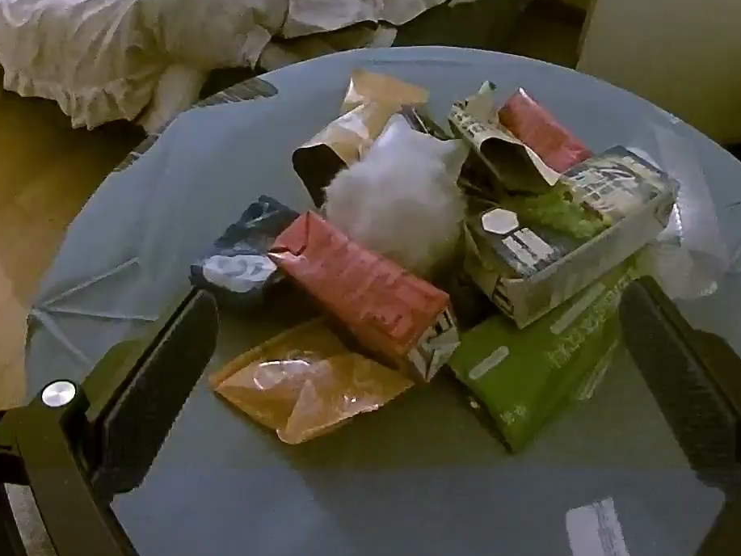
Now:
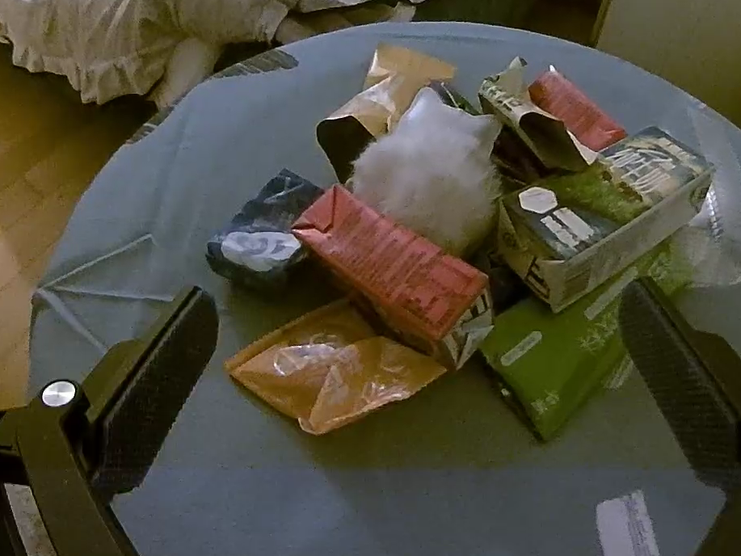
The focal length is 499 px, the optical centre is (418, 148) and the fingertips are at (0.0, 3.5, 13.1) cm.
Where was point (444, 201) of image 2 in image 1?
[410, 224]
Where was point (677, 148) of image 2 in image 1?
[641, 166]
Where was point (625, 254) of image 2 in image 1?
[589, 271]
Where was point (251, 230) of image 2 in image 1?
[232, 254]
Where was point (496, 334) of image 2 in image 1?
[463, 350]
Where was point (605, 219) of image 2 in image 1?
[566, 238]
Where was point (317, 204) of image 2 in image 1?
[291, 229]
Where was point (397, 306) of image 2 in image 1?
[365, 324]
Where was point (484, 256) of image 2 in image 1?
[453, 276]
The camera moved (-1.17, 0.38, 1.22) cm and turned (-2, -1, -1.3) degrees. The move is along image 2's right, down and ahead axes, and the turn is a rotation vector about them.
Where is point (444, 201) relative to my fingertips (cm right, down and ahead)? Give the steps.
In image 1: (410, 224)
Lens distortion: small
With the camera's turn undone = (410, 224) rotated by (2, 1, 1.3) degrees = (417, 206)
Parallax in x = 417 - 444 = -27 px
Pixels from centre = 417 - 418 = -1 px
Depth = (focal length · move right - pixels from centre · move ahead) / parallax = (499 · (-1.17) - (-1) · 1.22) / (-27) = (-583.83 - (-1.22)) / (-27) = -582.61 / (-27) = 21.6 cm
Right of the camera = (x - centre x) · depth / focal length = (444 - 418) · 21.6 / 499 = 1.1 cm
Down from the camera = (y - centre y) · depth / focal length = (201 - 148) · 21.6 / 499 = 2.3 cm
From the fingertips = (right, down, depth) - fingertips = (1.1, 2.3, 21.6) - (0.0, 3.5, 13.1) = (1.1, -1.2, 8.5) cm
Between the fingers? no
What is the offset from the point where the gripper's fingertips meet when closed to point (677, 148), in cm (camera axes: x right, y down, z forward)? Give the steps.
In image 1: (641, 166)
Lens distortion: too large to triangulate
Estimated depth ≈ 24.9 cm
Right of the camera ≈ 14.3 cm
Down from the camera ≈ 0.0 cm
From the fingertips = (right, down, depth) - fingertips = (14.3, 0.0, 24.9) - (0.0, 3.5, 13.1) = (14.3, -3.5, 11.8) cm
Between the fingers? no
